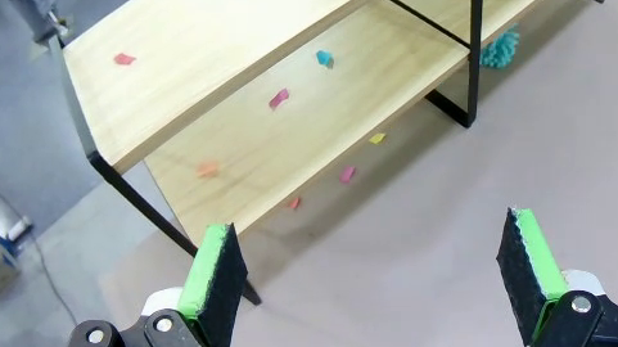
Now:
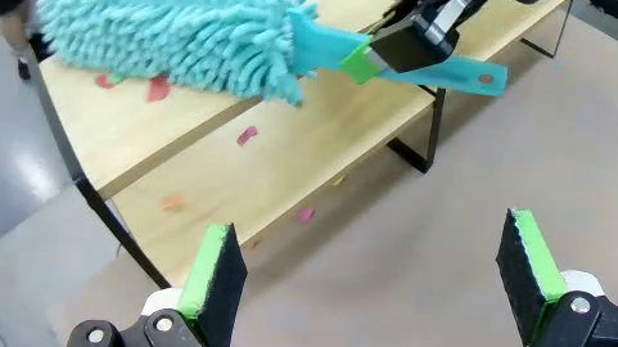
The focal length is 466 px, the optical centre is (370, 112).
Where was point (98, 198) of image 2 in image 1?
[114, 173]
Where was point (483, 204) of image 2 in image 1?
[528, 160]
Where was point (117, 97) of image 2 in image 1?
[134, 72]
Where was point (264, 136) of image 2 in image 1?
[295, 98]
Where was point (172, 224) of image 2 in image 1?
[206, 191]
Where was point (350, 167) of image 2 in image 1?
[382, 126]
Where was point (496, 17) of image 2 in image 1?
out of view
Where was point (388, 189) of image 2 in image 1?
[430, 146]
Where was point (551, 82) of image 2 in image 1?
[600, 29]
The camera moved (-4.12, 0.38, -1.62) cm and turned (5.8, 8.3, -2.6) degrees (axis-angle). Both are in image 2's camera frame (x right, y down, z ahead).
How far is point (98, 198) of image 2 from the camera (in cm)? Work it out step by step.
In image 1: (114, 173)
Lens distortion: too large to triangulate
Depth ≈ 28.6 cm
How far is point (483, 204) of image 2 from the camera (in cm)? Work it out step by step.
In image 1: (528, 160)
Lens distortion: too large to triangulate
Depth ≈ 68.0 cm
